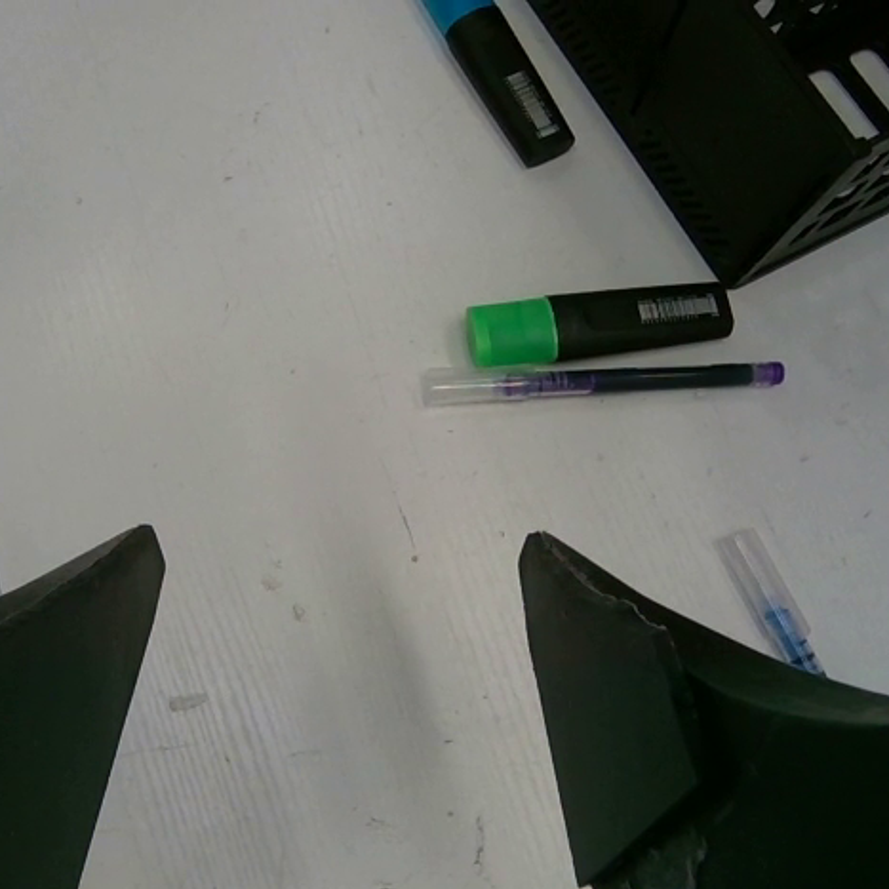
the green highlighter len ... 105 millimetres
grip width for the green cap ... 24 millimetres
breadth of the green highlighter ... 25 millimetres
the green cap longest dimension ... 35 millimetres
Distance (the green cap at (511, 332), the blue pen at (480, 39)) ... 139 millimetres
